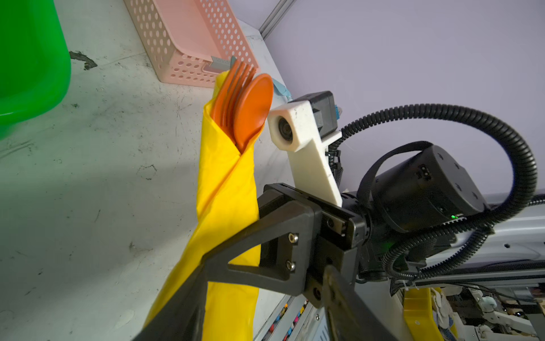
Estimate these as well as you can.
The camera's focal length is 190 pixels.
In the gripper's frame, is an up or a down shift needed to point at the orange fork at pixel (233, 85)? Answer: up
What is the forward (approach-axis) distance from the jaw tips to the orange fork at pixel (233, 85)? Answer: 56 mm
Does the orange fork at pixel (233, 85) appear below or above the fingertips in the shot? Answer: above
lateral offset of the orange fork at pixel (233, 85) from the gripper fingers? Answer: 18 mm to the left
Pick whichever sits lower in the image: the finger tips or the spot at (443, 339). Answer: the spot at (443, 339)
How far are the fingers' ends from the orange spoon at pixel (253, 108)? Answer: 89 mm
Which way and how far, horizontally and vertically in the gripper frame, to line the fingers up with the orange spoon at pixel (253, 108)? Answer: 7 mm to the left, then 65 mm up
